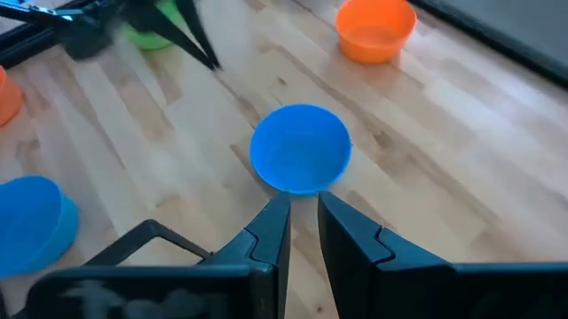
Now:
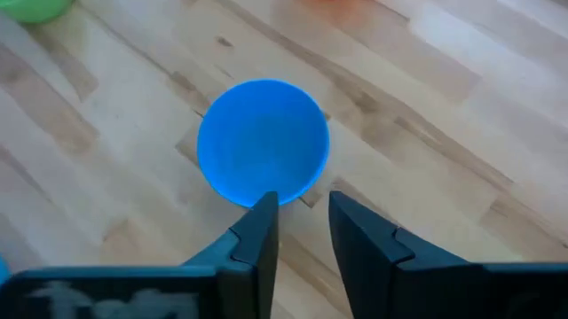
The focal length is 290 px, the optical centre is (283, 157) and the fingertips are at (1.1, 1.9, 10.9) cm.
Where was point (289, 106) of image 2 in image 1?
[323, 130]
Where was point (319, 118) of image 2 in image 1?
[345, 140]
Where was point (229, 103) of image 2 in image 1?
[279, 117]
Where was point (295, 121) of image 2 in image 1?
[325, 142]
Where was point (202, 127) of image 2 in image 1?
[254, 135]
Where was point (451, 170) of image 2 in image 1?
[447, 201]
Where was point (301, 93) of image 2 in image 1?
[334, 117]
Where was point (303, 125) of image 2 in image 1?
[331, 145]
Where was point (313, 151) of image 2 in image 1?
[334, 164]
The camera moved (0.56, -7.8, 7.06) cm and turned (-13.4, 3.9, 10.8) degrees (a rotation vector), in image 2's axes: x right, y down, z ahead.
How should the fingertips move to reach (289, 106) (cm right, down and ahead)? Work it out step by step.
In image 1: (323, 130)
Lens distortion: small
Without the rotation = (323, 130) rotated by (13.4, -3.9, -10.8) degrees = (292, 54)
Parallax in y = 54 − 106 = -52 px
Pixels from centre = 54 − 157 = -103 px
Depth = (focal length × move down − pixels from centre × move ahead) / parallax = (290 × (-7.8) − (-103) × 7.06) / (-52) = (-2262 − (-727.18)) / (-52) = -1534.82 / (-52) = 29.5 cm
Right of the camera = (x − centre x) × depth / focal length = (289 − 283) × 29.5 / 290 = 0.6 cm
Down from the camera = (y − centre y) × depth / focal length = (106 − 157) × 29.5 / 290 = -5.2 cm
Offset = (right, down, depth) − fingertips = (0.6, -5.2, 29.5) − (1.1, 1.9, 10.9) = (-0.5, -7.1, 18.6) cm
Between the fingers? no
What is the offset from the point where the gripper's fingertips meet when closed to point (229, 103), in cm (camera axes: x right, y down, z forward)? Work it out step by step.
In image 1: (279, 117)
Lens distortion: small
Without the rotation = (279, 117) rotated by (13.4, -3.9, -10.8) degrees = (244, 48)
Parallax in y = 48 − 103 = -55 px
Pixels from centre = 48 − 157 = -109 px
Depth = (focal length × move down − pixels from centre × move ahead) / parallax = (290 × (-7.8) − (-109) × 7.06) / (-55) = (-2262 − (-769.54)) / (-55) = -1492.46 / (-55) = 27.1 cm
Right of the camera = (x − centre x) × depth / focal length = (229 − 283) × 27.1 / 290 = -5.0 cm
Down from the camera = (y − centre y) × depth / focal length = (103 − 157) × 27.1 / 290 = -5.0 cm
Offset = (right, down, depth) − fingertips = (-5.0, -5.0, 27.1) − (1.1, 1.9, 10.9) = (-6.1, -6.9, 16.2) cm
Between the fingers? no
